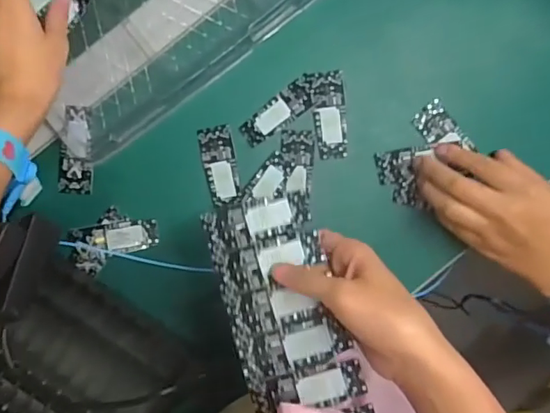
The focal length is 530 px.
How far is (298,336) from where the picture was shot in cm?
35.8

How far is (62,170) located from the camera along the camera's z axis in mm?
442

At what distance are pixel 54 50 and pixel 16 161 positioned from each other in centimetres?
9.1

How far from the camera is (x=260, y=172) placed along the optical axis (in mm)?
457

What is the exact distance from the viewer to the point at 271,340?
1.175 feet

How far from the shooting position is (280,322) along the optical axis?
0.360 m

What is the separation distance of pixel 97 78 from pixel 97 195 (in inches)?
3.94

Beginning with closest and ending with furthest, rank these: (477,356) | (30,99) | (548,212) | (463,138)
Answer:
(30,99)
(548,212)
(463,138)
(477,356)

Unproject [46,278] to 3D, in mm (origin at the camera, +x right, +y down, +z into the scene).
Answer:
(-196, 62, 442)

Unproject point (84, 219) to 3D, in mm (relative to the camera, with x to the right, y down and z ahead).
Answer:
(-164, 11, 446)

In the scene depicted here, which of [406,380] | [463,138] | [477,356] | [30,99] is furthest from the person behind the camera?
[477,356]

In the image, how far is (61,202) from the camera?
0.443 meters

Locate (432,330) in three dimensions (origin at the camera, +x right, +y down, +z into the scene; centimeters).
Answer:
(8.9, 7.1, 31.6)

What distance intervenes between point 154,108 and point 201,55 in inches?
2.39

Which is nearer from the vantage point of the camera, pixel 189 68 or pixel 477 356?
pixel 189 68

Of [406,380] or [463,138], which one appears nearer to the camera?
[406,380]

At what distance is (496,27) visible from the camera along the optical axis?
0.487 metres

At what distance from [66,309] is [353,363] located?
0.247 m

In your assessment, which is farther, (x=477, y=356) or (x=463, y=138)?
(x=477, y=356)

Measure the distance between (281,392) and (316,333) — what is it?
44 mm

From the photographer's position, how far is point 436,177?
43.9cm

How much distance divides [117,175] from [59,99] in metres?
0.081

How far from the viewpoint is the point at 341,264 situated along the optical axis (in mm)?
355
